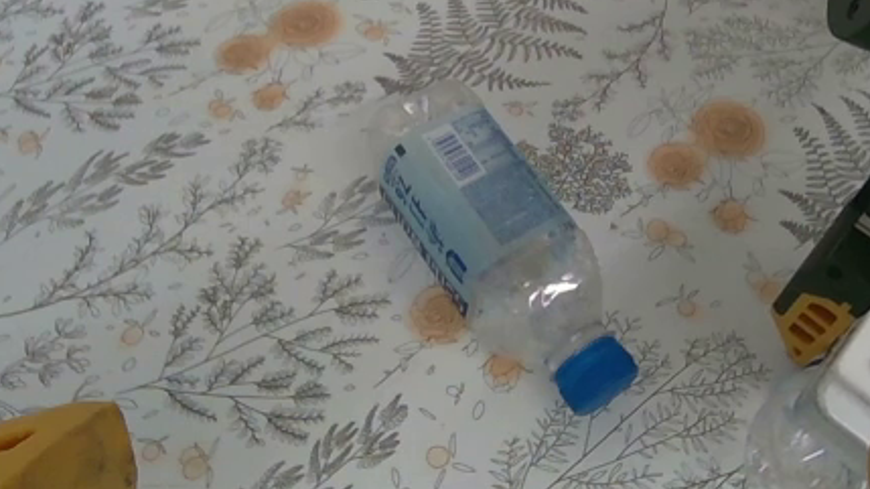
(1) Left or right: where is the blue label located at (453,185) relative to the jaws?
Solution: Left.
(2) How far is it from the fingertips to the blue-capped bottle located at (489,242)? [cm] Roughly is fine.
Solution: 24 centimeters.
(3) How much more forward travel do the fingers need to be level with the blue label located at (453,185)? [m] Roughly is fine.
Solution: 0.24 meters.
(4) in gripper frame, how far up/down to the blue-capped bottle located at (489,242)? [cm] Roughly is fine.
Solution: Down 11 centimeters.
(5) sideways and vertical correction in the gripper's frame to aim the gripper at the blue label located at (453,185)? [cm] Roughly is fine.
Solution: Left 2 centimeters / down 10 centimeters.
